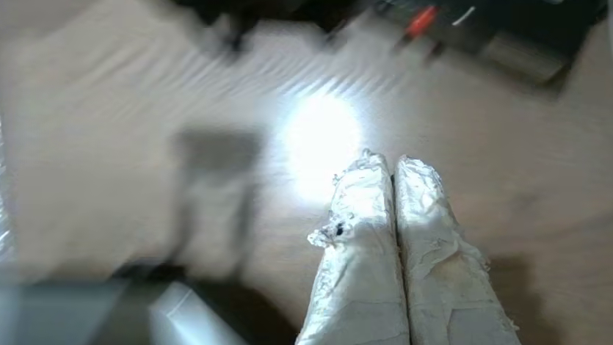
Measured from the camera, the spot at x=220, y=116 is 749 mm away.
The spot at x=589, y=56 appears at a camera distance of 653 mm.
Measured from the camera, the spot at x=599, y=270 is 632 mm away.
The distance from the camera to the spot at x=555, y=302 is 640 mm.
The camera is separated from the spot at x=327, y=83 by 722 mm.
